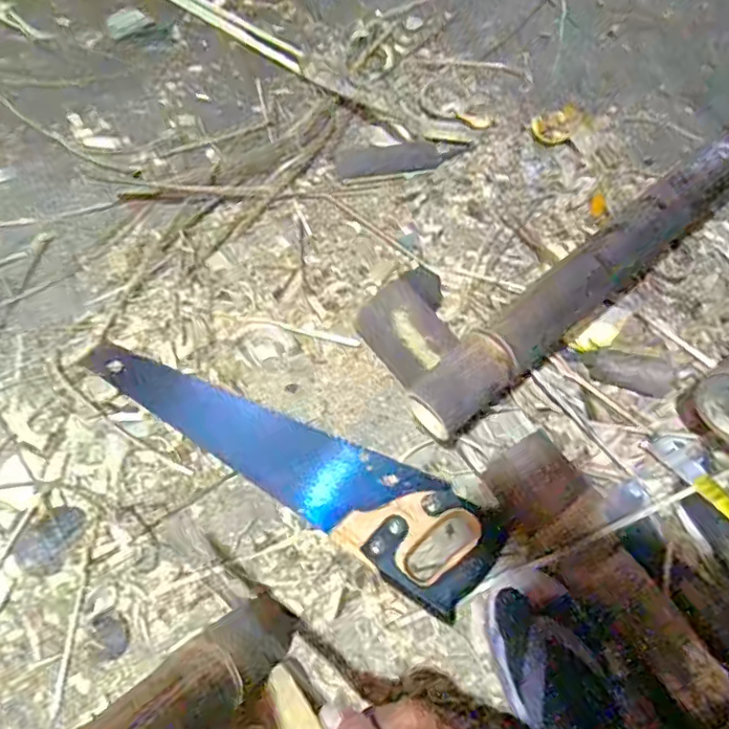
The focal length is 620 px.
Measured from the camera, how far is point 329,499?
0.61 meters

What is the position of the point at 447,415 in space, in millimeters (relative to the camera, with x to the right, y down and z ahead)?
(72, 44, 538)

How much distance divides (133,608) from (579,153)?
2.471ft

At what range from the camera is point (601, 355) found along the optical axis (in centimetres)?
69.6

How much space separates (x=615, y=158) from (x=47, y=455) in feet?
2.53

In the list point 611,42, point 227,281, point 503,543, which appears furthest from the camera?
point 611,42

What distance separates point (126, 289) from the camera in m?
0.69

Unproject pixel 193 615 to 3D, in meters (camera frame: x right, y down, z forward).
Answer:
(-0.157, 0.230, 0.569)

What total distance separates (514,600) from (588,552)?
3.55 inches

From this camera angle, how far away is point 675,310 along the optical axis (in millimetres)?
734

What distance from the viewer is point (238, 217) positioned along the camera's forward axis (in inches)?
29.75

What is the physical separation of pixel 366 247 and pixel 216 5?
0.47 m

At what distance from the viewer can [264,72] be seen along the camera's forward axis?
2.820ft

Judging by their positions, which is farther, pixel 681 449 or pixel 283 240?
pixel 283 240

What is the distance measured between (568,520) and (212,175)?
1.904 ft

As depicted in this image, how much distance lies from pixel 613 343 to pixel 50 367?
2.015ft

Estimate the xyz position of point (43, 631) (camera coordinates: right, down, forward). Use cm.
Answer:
(-28.6, 23.7, 55.3)

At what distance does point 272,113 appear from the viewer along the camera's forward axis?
2.733 feet

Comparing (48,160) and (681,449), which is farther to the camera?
(48,160)

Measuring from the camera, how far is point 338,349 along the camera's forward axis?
27.21 inches

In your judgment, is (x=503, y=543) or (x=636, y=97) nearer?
(x=503, y=543)

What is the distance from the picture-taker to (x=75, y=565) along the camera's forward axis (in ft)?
1.88

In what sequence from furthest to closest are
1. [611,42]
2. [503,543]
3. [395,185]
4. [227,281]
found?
[611,42] → [395,185] → [227,281] → [503,543]
